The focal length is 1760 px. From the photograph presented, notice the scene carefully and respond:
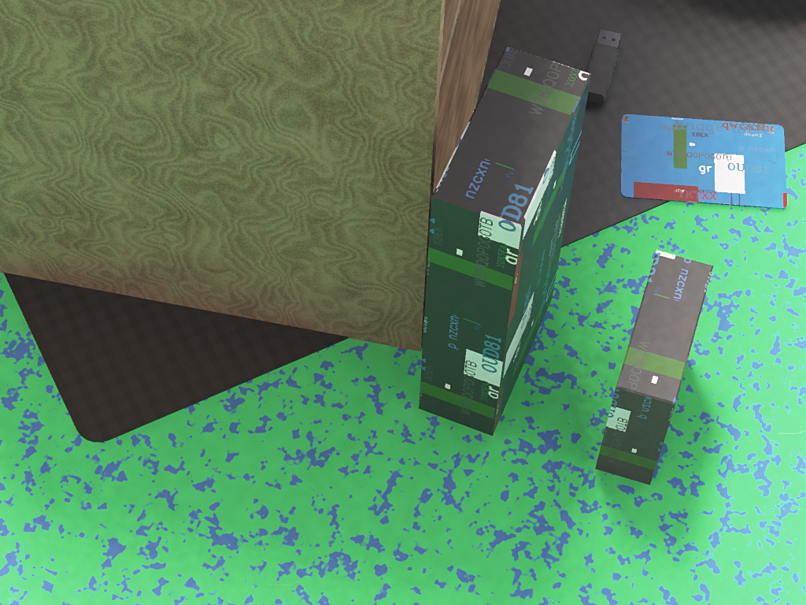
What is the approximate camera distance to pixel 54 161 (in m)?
0.784

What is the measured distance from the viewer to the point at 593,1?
3.214 ft

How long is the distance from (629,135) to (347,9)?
0.306 m

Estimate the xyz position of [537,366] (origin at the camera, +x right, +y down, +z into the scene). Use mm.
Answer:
(66, 31, 856)

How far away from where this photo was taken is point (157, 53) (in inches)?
27.71

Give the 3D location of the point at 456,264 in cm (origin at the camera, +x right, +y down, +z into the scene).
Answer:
(2.2, -1.6, 72.4)

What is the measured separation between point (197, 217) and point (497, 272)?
0.157 m

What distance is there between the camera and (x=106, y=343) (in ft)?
2.810

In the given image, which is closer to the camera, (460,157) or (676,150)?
(460,157)

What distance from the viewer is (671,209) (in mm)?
907

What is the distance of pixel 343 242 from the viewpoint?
2.597 ft

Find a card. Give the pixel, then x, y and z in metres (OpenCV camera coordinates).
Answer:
(703, 161), at (0.157, -0.074, 0.921)

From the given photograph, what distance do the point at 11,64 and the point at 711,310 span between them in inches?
14.27

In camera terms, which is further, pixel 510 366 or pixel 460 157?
pixel 510 366

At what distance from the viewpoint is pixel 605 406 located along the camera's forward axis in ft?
2.773

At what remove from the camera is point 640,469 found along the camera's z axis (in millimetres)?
814

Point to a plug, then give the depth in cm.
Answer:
[602,64], 94.4 cm

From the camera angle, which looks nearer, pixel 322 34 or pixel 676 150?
pixel 322 34

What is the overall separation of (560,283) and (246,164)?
19.9 centimetres
